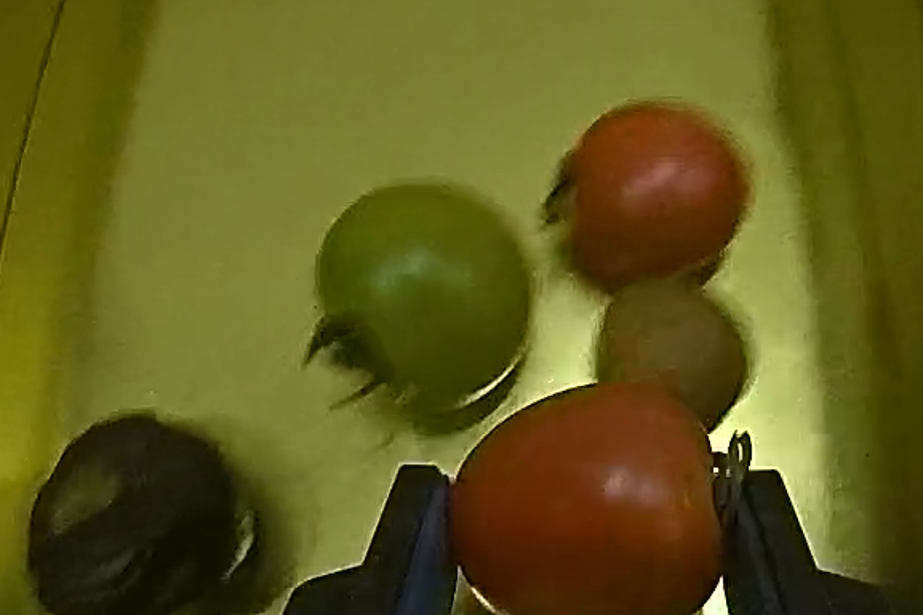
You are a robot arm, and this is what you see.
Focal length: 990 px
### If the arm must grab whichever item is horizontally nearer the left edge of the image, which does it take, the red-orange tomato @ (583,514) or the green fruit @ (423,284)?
The green fruit.

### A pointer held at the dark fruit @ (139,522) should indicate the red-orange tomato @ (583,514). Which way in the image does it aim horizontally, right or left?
Right.

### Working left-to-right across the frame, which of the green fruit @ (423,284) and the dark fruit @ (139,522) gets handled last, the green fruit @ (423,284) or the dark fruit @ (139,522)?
The green fruit.

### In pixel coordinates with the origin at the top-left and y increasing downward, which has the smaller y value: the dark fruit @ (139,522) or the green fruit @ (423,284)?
The green fruit.

